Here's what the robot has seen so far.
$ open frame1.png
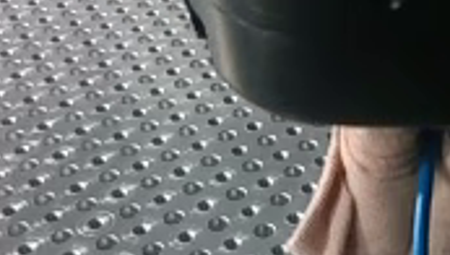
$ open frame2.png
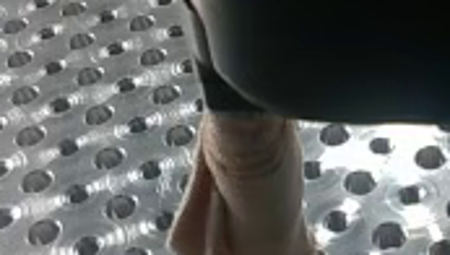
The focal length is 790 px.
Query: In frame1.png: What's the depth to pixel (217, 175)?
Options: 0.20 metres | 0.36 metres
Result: 0.36 metres
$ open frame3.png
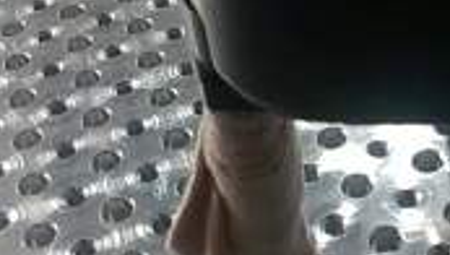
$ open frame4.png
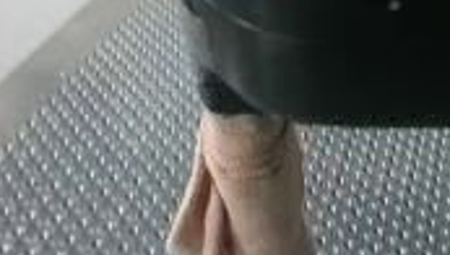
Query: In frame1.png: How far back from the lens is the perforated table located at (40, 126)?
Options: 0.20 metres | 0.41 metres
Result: 0.41 metres
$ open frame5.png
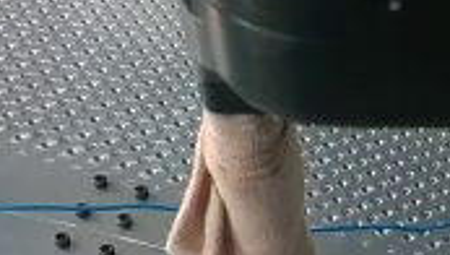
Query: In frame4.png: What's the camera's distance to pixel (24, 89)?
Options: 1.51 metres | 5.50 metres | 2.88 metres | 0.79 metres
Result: 0.79 metres
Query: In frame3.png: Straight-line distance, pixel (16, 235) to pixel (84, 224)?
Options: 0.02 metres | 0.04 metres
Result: 0.02 metres
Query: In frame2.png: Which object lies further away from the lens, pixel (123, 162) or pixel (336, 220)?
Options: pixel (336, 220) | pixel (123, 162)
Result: pixel (123, 162)
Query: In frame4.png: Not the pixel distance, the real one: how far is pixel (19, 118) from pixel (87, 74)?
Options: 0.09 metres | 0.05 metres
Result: 0.09 metres
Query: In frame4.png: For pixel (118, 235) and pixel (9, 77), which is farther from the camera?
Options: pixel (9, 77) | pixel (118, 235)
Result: pixel (9, 77)
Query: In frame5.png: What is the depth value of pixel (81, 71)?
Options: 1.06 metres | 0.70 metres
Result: 0.70 metres
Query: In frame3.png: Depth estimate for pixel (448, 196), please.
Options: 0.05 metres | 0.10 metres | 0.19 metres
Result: 0.19 metres
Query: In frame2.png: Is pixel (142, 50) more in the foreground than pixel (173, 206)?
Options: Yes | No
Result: No
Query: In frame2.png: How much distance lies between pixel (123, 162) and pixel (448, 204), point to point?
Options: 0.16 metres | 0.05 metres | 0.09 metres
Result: 0.09 metres
